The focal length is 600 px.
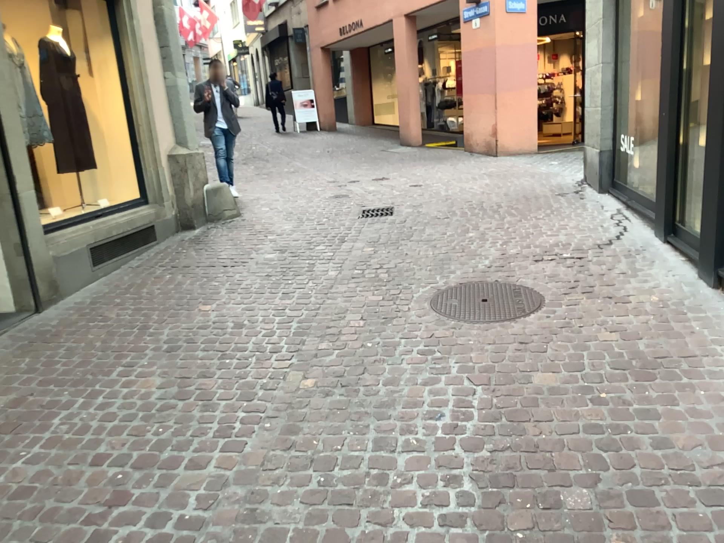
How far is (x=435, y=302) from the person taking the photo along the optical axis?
3885 millimetres

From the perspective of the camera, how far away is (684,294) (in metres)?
3.54

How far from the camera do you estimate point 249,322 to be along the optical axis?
12.6ft

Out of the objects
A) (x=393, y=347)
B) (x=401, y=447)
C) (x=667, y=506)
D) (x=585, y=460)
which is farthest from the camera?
(x=393, y=347)

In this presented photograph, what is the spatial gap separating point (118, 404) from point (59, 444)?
0.35 metres

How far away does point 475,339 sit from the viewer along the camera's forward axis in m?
3.28

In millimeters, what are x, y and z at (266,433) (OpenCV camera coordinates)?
(-392, 702, 2613)

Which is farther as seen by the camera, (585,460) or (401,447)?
(401,447)

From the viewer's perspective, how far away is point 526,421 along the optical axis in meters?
2.46

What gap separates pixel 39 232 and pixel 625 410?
12.9 feet

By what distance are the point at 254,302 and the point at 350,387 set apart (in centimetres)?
148

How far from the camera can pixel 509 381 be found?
9.15 feet

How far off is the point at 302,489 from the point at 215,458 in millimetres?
460

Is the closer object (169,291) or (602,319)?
(602,319)

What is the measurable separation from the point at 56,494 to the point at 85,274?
274 cm

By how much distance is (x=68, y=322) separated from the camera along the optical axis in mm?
4043

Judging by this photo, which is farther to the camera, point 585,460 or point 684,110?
point 684,110

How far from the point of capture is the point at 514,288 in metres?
3.96

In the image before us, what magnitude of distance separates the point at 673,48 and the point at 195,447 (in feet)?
13.5

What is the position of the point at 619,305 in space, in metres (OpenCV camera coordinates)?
(1.53, 0.20, 3.48)

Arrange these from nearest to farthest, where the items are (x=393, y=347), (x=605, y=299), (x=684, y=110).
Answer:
(x=393, y=347), (x=605, y=299), (x=684, y=110)

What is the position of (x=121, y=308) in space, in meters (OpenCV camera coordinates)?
(-1.66, 0.26, 4.25)

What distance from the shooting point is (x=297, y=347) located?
3.42m
